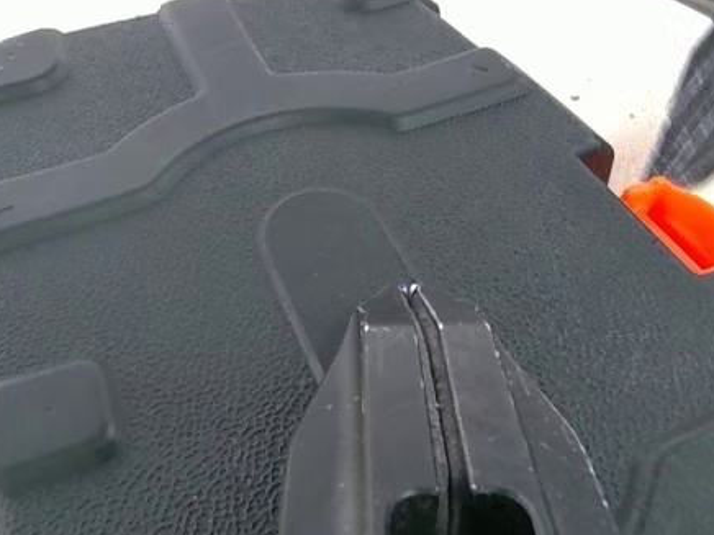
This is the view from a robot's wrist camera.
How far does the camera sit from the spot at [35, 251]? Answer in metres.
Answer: 0.131 metres
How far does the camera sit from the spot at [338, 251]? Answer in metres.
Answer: 0.127 metres
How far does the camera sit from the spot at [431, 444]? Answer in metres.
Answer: 0.062 metres
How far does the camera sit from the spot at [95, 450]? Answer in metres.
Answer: 0.100 metres
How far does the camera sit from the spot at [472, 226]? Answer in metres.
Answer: 0.132 metres
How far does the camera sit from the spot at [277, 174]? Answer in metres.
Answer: 0.142 metres
